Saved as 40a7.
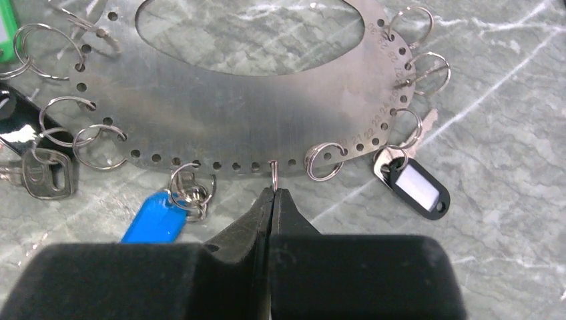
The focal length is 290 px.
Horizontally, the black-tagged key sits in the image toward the left.
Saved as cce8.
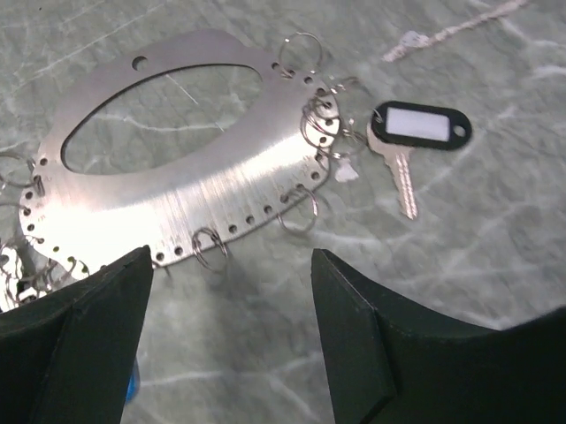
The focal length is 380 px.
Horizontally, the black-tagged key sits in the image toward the right.
